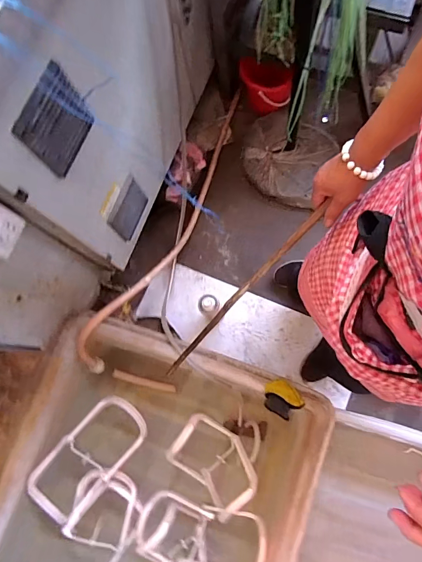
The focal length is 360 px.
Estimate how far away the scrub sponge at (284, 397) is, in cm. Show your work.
Edge pixels: (270, 381), (299, 409)
Real size ~ 11.1 cm
Apparent size = sqrt((299 - 270)**2 + (409 - 381)**2) = 40 px
Depth = focal length * real size / apparent size = 360 * 11.1 / 40 = 99.9 cm
